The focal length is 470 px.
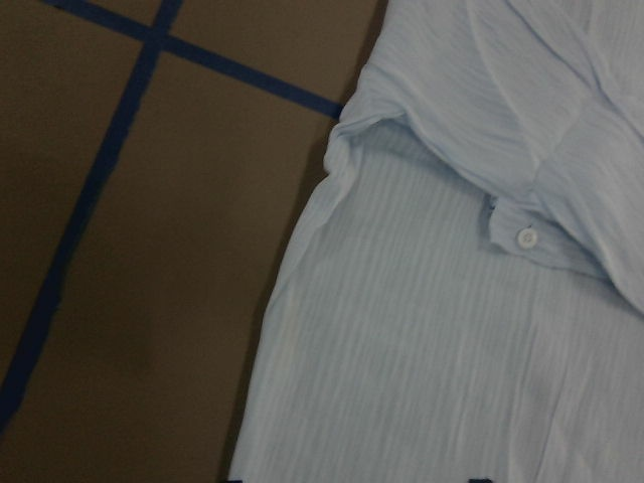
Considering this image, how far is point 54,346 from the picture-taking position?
0.206 metres

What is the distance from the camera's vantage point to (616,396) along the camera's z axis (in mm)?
278

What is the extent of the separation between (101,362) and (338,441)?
118 millimetres

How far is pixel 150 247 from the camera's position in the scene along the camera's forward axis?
22.5 cm

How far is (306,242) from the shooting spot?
0.242m

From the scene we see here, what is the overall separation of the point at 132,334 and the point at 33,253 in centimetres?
5.7

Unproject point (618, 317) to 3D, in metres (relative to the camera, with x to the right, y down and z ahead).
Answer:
(0.184, 0.045, 0.290)

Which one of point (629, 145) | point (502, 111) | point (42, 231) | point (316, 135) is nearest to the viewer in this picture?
point (42, 231)

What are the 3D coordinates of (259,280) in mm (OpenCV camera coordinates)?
(-32, 18, 236)

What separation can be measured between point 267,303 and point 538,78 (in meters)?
0.231

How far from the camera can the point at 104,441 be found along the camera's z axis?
0.673 feet

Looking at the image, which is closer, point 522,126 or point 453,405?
point 453,405

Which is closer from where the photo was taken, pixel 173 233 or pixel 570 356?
pixel 173 233

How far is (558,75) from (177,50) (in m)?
0.244

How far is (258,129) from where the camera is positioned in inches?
9.84

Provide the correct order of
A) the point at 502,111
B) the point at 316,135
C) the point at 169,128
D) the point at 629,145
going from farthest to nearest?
the point at 629,145 > the point at 502,111 > the point at 316,135 > the point at 169,128

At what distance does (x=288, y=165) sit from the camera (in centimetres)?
25.1

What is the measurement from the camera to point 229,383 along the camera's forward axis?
0.223 metres

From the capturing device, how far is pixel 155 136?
0.235 m

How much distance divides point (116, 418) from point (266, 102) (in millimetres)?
172

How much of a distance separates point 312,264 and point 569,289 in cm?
16.1

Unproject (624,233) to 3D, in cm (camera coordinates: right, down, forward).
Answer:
(19.0, -0.7, 29.4)
